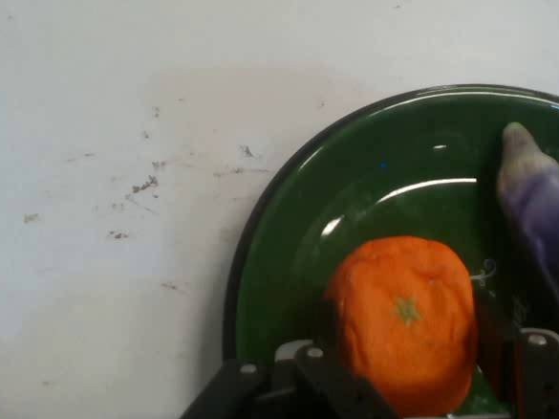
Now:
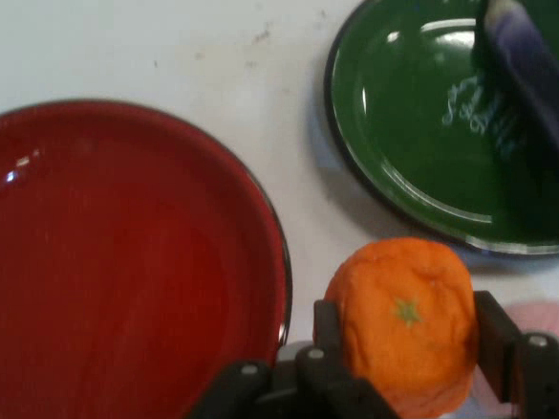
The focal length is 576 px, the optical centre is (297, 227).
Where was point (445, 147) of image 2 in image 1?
hidden
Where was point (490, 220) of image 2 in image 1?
out of view
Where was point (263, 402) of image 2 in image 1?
on the gripper
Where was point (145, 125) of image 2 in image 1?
out of view
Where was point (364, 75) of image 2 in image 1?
[306, 264]
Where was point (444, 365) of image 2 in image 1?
moved
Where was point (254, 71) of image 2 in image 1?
[126, 247]
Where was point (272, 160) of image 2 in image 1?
out of view
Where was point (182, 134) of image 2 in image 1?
out of view
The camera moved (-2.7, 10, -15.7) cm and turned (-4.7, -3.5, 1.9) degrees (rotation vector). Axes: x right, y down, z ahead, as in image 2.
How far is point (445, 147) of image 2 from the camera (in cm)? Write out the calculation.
Match in image 1: hidden, so can't triangulate
Depth by eye ≈ 38.3 cm
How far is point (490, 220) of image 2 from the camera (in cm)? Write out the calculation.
Match in image 1: out of view, so can't triangulate
Depth by eye ≈ 36.6 cm
